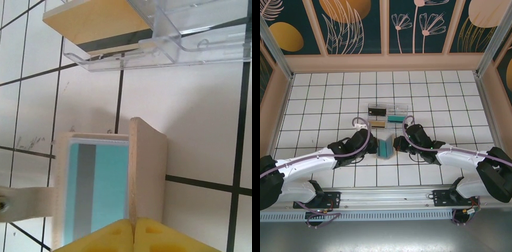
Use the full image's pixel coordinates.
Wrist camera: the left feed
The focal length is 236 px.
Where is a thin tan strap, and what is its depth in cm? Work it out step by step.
Pixel: (28, 203)
Edge pixels: (21, 221), (22, 188)
Size in pixels = sqrt((22 - 21)^2 + (221 - 188)^2) = 33 px
Actual size ≈ 2.0 cm
Distance = focal length * actual size / size in pixels = 236 * 2.0 / 33 = 14.3 cm
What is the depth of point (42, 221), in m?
0.267
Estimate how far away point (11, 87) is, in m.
0.350
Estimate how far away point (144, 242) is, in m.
0.070
